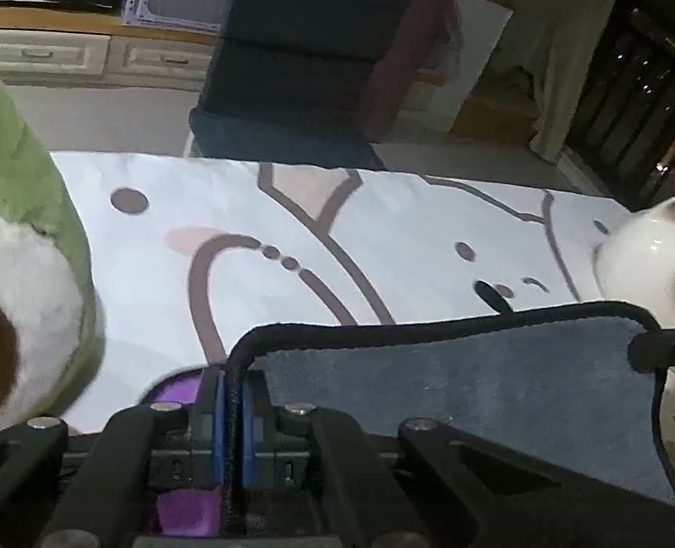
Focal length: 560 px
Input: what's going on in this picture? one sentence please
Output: a black gripper is over a table with a white cartoon-print cover, with a grey black-edged piece of material at its jaws, a green and white fuzzy thing on the left and a dark chair behind the table.
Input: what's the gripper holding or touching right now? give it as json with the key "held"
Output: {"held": "grey flat material with black edging"}
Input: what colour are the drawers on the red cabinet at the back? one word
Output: cream
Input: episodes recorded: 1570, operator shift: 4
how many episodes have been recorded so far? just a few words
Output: 1570 episodes
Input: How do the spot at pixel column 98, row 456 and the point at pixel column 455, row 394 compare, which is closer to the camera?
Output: Between the spot at pixel column 98, row 456 and the point at pixel column 455, row 394, the one closer to the camera is the spot at pixel column 98, row 456.
